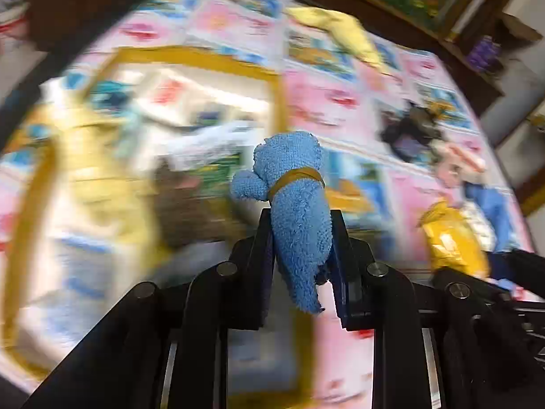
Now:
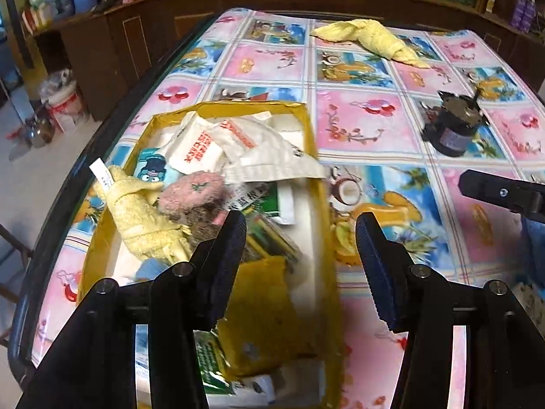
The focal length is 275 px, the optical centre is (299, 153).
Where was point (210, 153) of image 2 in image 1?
[176, 100]
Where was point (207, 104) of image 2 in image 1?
[181, 48]
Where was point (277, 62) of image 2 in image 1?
[249, 29]
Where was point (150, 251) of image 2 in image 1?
[98, 201]
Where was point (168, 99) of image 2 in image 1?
[134, 35]
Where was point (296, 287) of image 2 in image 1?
hidden
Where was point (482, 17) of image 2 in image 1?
[441, 44]
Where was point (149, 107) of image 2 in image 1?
[110, 39]
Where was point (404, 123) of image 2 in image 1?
[362, 119]
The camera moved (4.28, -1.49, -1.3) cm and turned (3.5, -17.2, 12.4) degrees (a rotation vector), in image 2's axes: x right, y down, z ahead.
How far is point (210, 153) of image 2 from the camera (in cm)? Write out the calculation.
In image 1: (176, 100)
Lens distortion: too large to triangulate
Estimated depth ≈ 25.7 cm
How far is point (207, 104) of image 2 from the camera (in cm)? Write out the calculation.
In image 1: (181, 48)
Lens distortion: too large to triangulate
Estimated depth ≈ 29.4 cm
